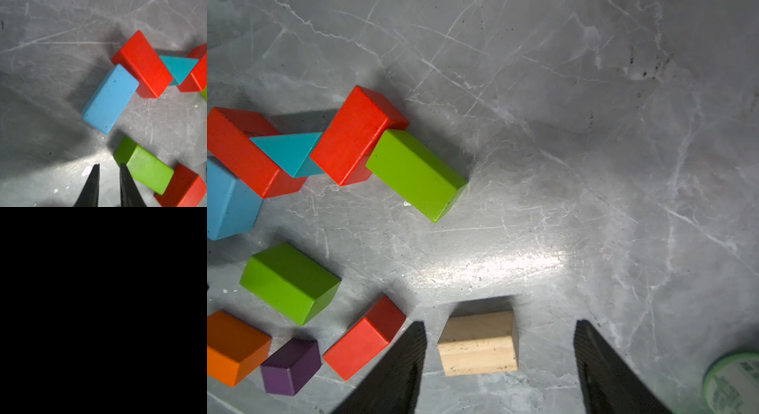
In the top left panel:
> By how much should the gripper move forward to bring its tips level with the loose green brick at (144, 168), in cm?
The loose green brick at (144, 168): 1.6cm.
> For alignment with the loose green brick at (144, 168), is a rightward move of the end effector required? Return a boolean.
true
